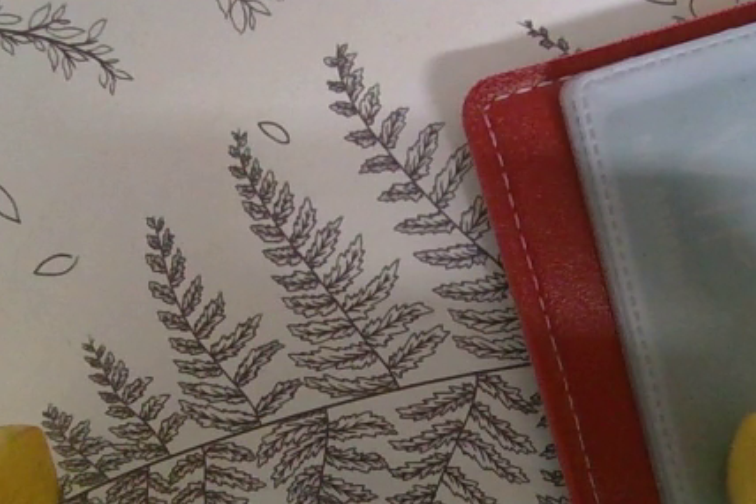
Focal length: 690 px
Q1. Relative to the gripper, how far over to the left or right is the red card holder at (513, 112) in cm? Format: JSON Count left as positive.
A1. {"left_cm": -1.6}

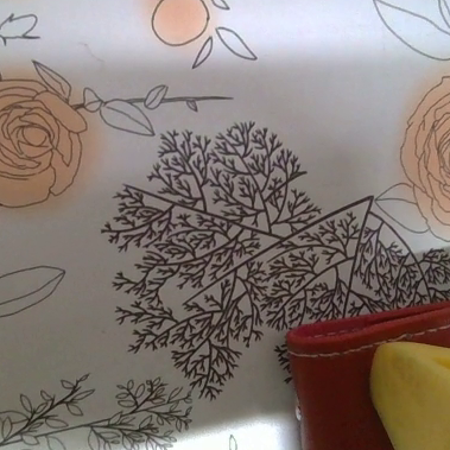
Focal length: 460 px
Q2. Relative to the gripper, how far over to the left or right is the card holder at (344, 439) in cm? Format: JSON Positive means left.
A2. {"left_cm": -3.5}

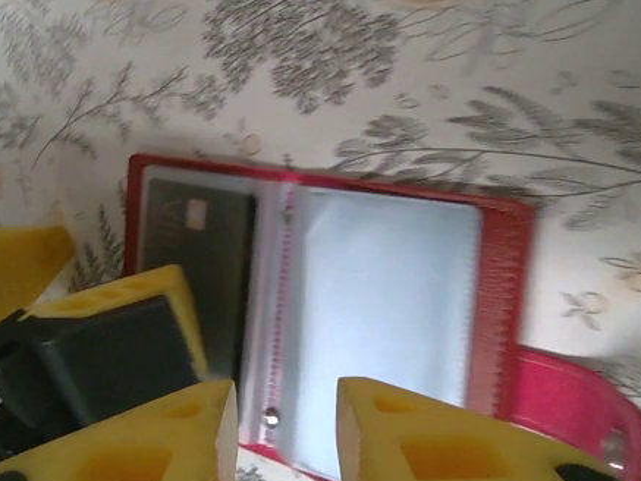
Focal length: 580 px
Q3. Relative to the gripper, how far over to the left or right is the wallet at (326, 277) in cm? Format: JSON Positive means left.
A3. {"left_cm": -1.5}

